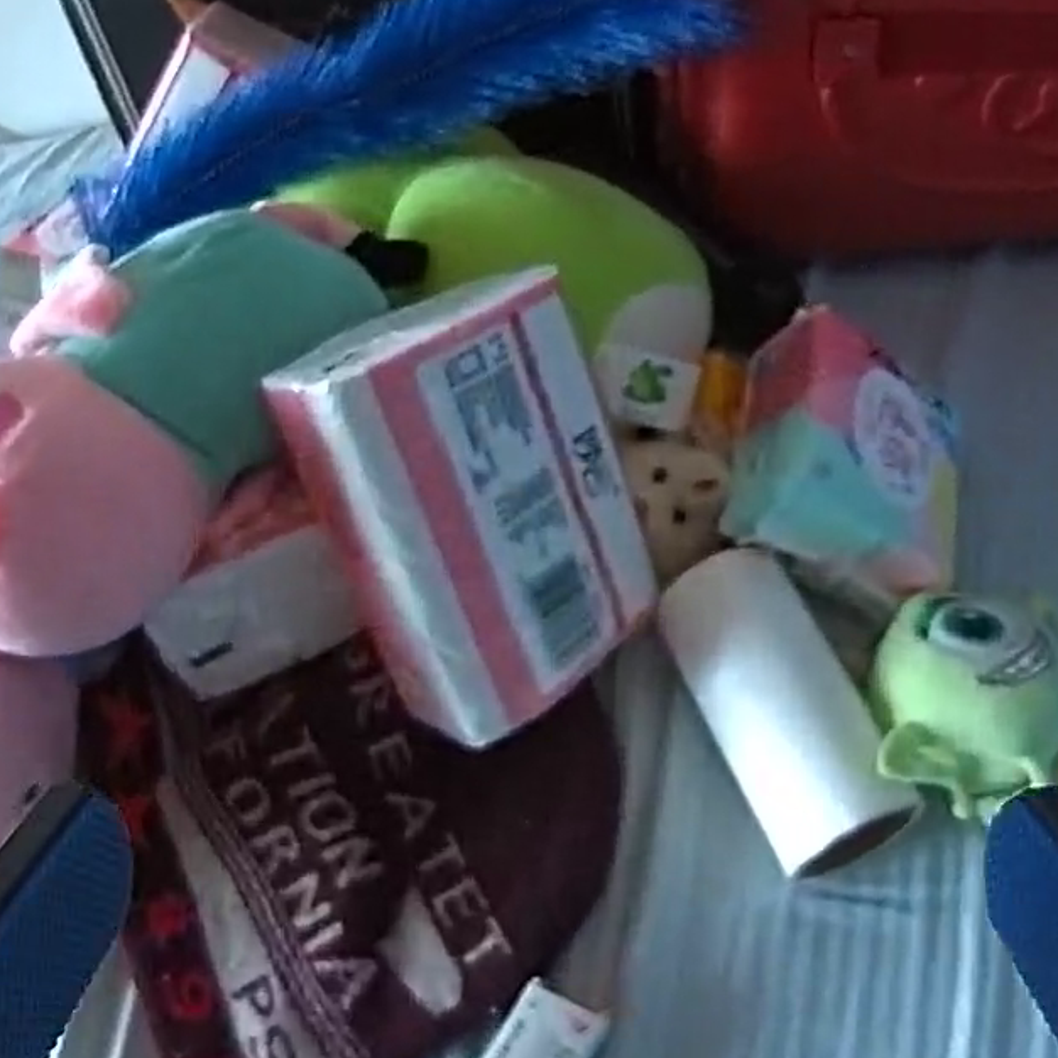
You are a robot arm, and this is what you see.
(1) If you removed whichever of the green frog plush @ (979, 705) or the pig plush @ (49, 484) is further left in the image, which would remain?
Solution: The green frog plush
(2) If the aim is to nudge the green frog plush @ (979, 705) so it ends up nearer the pig plush @ (49, 484), should the gripper contact the green frog plush @ (979, 705) on its right or left side from the camera's perspective?
Solution: Right
